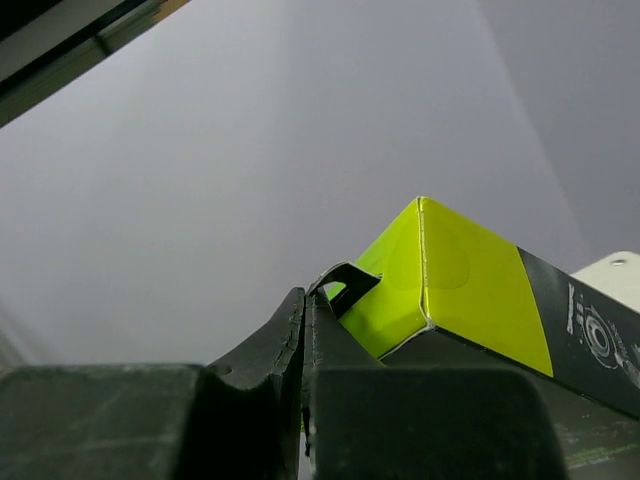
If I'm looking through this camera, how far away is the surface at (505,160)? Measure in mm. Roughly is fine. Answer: 648 mm
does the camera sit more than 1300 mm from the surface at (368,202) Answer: no
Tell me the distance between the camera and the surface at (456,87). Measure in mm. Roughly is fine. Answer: 615 mm
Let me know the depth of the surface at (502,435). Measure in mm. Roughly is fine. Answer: 30 mm
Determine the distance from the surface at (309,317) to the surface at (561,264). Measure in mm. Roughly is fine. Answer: 727 mm
